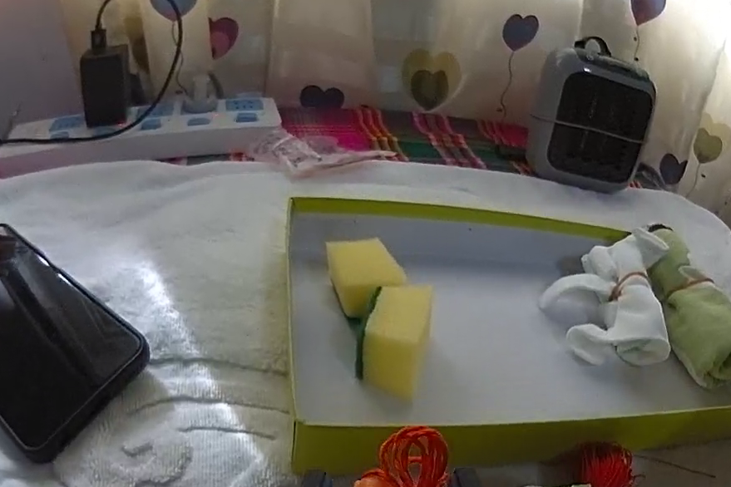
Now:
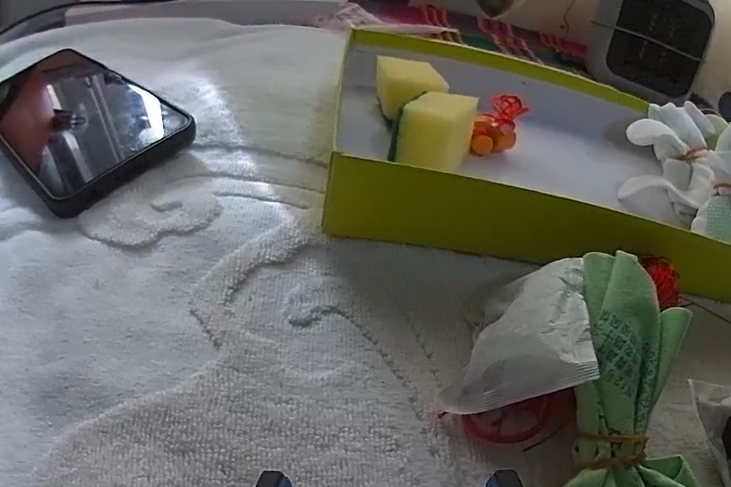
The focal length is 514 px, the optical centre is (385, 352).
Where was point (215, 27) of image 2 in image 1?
[150, 170]
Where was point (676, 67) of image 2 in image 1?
[618, 152]
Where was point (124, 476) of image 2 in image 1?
out of view
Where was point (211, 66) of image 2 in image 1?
[152, 243]
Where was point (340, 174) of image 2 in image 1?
[306, 437]
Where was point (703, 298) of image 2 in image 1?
[655, 451]
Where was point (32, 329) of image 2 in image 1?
out of view
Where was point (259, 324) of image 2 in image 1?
out of view
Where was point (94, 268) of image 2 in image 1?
out of view
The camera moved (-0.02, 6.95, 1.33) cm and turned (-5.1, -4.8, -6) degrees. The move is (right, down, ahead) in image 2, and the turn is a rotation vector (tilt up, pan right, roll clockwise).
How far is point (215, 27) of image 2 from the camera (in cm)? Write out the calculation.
Match in image 1: (150, 170)
Lens distortion: too large to triangulate
Estimated depth ≈ 31.7 cm
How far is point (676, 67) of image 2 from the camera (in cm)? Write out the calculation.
Match in image 1: (618, 152)
Lens distortion: too large to triangulate
Estimated depth ≈ 36.9 cm
